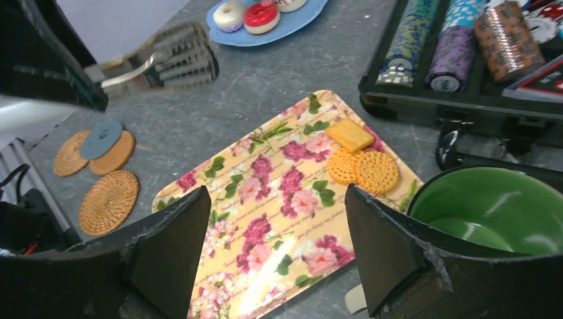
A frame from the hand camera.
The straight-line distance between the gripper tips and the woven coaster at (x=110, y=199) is three hundred ninety-three millimetres.
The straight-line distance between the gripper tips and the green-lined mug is one hundred eighty-nine millimetres.
